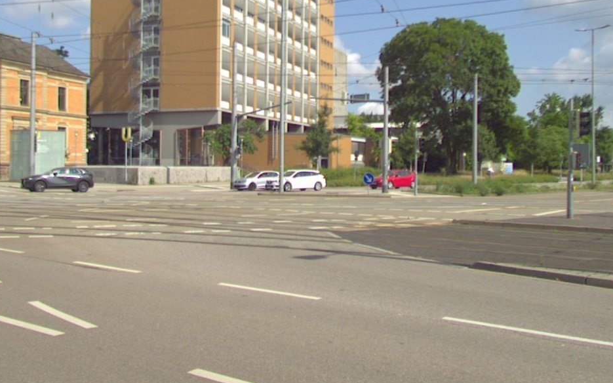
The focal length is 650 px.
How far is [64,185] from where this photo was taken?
38.0 m

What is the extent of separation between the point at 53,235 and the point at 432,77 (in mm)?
69474

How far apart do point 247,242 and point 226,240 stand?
50cm

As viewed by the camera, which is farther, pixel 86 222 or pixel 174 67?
pixel 174 67

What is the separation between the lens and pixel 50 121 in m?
63.6

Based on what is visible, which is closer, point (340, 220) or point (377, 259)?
point (377, 259)

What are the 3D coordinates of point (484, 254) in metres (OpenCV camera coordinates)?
(3.26, 1.12, 12.74)

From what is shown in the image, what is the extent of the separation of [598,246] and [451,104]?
225 feet

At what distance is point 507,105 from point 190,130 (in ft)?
125

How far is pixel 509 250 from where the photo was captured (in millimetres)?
13475

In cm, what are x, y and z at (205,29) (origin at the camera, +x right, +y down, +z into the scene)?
(-1139, -1777, 7219)

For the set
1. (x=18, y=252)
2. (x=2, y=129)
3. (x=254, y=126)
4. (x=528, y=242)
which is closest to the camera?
(x=18, y=252)

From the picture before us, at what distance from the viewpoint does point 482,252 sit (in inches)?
514

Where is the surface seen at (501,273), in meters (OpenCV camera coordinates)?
(2.84, 1.16, 10.19)

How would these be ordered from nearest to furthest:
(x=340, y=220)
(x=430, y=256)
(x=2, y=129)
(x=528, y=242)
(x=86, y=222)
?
(x=430, y=256) < (x=528, y=242) < (x=86, y=222) < (x=340, y=220) < (x=2, y=129)

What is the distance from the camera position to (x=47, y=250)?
1124cm

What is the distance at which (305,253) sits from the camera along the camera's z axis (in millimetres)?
12213

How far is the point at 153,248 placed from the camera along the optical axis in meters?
12.2

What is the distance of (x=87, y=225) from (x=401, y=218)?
9652 mm

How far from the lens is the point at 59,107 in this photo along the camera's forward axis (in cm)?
6497

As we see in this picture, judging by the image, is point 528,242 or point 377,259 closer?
point 377,259

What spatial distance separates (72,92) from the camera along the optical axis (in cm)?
6653

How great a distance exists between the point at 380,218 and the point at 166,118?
57.5m
